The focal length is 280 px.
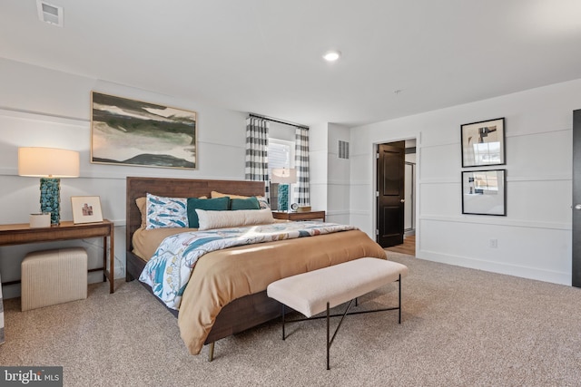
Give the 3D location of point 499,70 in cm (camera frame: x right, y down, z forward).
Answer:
(224, -132, 301)

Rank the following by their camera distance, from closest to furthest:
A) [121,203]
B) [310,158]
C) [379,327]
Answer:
1. [379,327]
2. [121,203]
3. [310,158]

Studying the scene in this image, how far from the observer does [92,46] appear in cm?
257

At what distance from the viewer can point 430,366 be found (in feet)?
5.69

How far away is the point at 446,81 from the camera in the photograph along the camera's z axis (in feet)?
10.8

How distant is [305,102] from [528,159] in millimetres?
3009

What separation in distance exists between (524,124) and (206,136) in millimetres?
4320

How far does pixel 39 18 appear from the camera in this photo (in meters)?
2.16

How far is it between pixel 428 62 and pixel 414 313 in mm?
2434

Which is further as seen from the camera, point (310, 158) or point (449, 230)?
point (310, 158)

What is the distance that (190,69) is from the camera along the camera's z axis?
303cm

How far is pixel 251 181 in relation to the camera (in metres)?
4.55

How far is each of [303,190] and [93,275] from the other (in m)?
3.45

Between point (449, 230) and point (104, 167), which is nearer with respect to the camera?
point (104, 167)

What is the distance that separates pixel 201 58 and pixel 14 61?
1920mm

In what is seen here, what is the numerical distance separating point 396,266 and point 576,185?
8.64 feet

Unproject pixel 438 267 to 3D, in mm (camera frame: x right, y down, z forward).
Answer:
(2129, 1074, 4055)

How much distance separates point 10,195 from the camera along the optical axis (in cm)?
287

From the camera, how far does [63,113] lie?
3113 millimetres

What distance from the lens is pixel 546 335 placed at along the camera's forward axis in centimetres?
212

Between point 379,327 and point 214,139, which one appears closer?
point 379,327

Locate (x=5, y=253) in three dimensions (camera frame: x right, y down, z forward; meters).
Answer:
(-2.86, 0.60, 2.82)

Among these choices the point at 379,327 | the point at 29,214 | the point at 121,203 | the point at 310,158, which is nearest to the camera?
the point at 379,327
